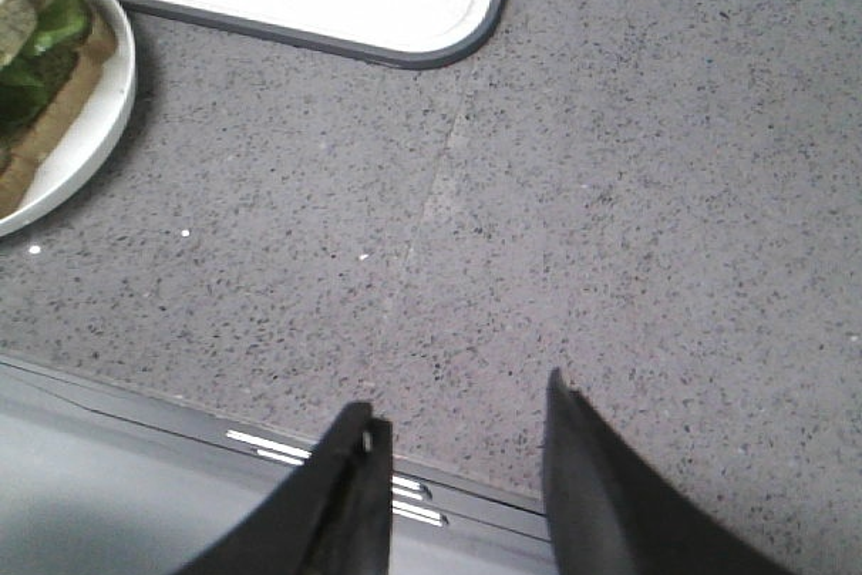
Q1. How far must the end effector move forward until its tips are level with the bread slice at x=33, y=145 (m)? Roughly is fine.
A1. 0.25

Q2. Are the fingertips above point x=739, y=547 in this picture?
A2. yes

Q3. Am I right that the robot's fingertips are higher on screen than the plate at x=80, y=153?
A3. no

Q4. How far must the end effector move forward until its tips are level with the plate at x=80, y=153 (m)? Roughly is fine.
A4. 0.25

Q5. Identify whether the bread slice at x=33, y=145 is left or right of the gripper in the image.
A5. left

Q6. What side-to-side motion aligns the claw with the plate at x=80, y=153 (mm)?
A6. left by 191

